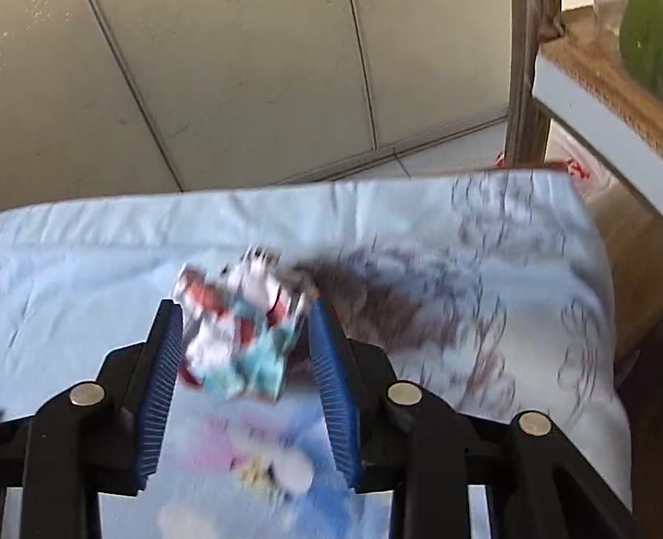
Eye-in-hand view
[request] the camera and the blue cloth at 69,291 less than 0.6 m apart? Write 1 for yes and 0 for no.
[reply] 1
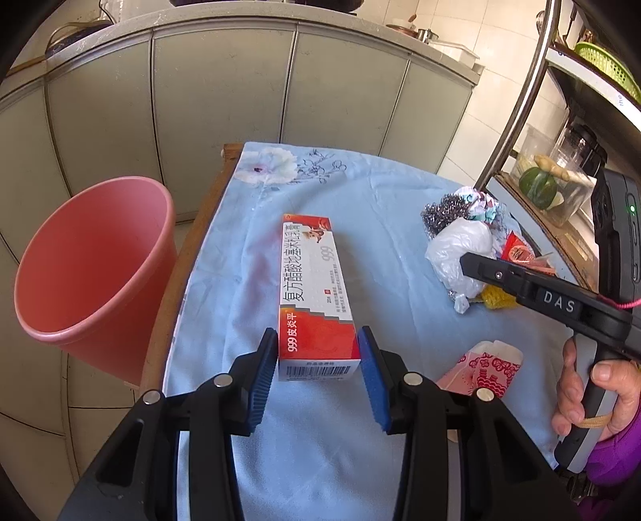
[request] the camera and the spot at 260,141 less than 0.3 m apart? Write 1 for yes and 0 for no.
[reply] 0
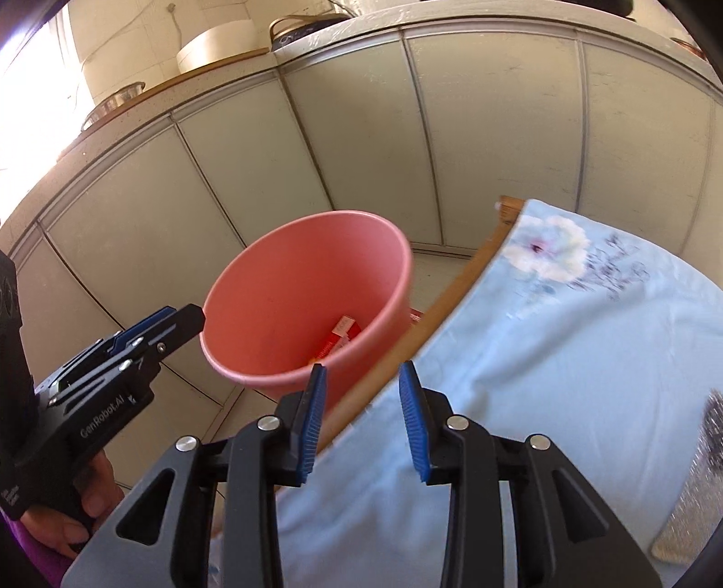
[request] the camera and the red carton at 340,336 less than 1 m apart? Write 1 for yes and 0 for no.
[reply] 1
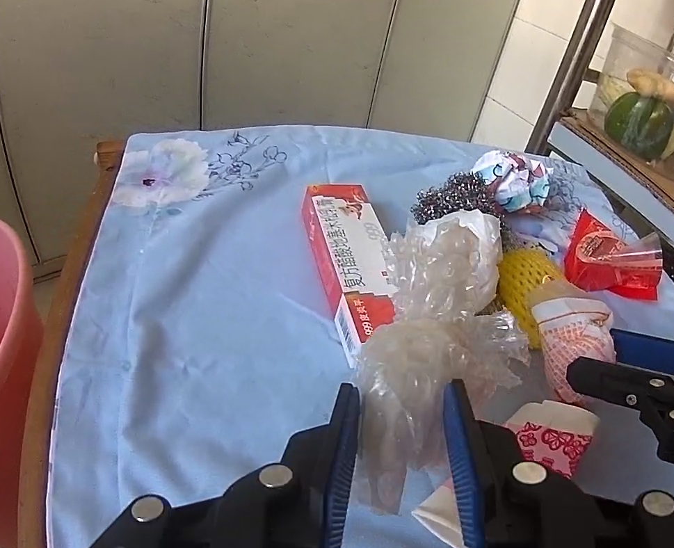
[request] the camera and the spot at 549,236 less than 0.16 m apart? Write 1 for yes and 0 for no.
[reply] 0
